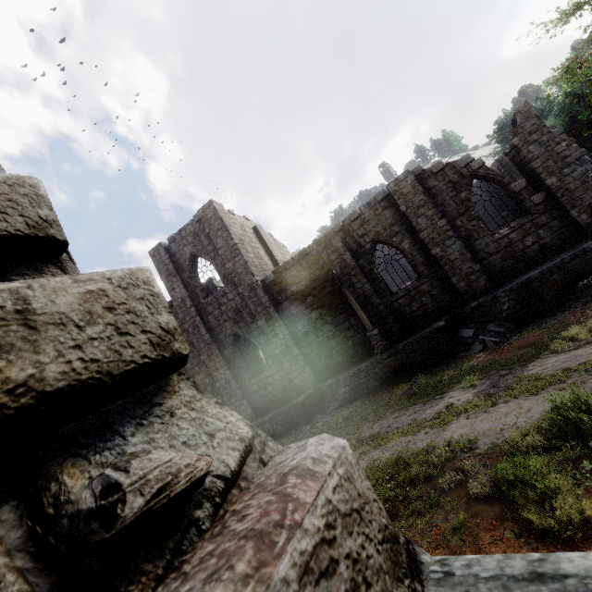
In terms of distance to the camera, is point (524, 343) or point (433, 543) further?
point (524, 343)

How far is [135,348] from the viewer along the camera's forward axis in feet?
3.56

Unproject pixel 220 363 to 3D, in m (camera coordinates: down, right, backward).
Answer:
(4.21, -4.73, -18.58)

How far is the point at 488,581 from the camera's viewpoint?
0.74 meters

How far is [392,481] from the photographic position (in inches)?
268

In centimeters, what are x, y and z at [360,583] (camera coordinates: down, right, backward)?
(70, 16, -73)

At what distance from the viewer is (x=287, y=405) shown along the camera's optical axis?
15.8 meters

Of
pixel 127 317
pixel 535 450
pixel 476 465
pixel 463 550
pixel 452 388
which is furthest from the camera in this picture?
pixel 452 388

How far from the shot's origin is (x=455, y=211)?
14359 mm

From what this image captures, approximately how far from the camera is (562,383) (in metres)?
6.99

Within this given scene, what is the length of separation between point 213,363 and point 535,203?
18.9 metres

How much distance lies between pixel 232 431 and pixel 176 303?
65.0 feet

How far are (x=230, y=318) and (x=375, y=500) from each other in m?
18.2

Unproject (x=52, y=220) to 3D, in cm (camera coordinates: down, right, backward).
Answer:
(-41, -133, -161)

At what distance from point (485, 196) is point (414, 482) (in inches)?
1278

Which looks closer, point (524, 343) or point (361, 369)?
point (524, 343)

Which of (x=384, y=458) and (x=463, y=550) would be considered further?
(x=384, y=458)

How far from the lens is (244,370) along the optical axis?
61.0ft

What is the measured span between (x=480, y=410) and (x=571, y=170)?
1185cm

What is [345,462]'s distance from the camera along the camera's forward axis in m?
0.91

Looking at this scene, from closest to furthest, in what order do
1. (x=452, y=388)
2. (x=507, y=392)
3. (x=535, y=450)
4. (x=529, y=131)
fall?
(x=535, y=450) < (x=507, y=392) < (x=452, y=388) < (x=529, y=131)

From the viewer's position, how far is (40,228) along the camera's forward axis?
1548 millimetres

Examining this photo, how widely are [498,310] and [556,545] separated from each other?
10.3 meters
